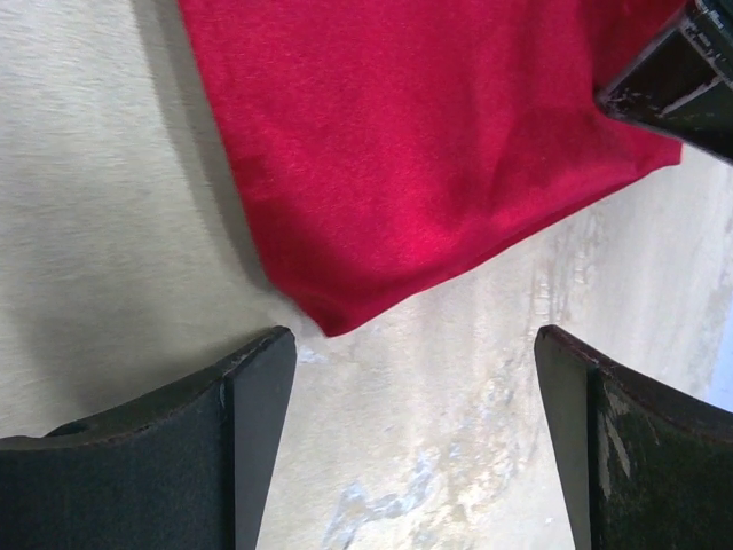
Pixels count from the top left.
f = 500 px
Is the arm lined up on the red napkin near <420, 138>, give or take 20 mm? no
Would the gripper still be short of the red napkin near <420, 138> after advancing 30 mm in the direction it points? yes
